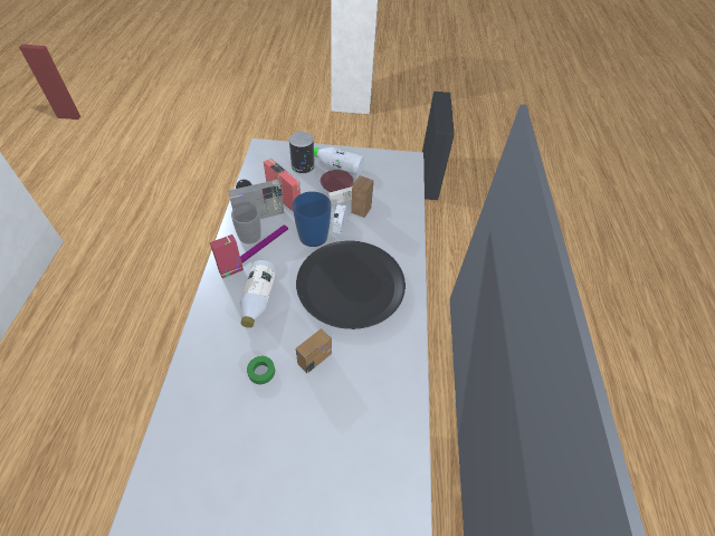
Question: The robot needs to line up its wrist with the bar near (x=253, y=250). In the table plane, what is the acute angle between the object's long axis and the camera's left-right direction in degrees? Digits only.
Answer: 49

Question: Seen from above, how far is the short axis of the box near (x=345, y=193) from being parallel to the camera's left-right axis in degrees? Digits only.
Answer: 63

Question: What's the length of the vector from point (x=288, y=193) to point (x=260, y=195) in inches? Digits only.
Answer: 3.3

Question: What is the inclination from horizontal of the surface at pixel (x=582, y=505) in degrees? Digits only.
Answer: 90

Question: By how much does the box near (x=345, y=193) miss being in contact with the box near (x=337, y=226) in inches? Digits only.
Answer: 1.7

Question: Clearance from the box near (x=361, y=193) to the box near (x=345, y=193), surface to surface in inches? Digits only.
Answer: 0.7

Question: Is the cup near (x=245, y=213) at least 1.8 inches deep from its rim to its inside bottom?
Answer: yes

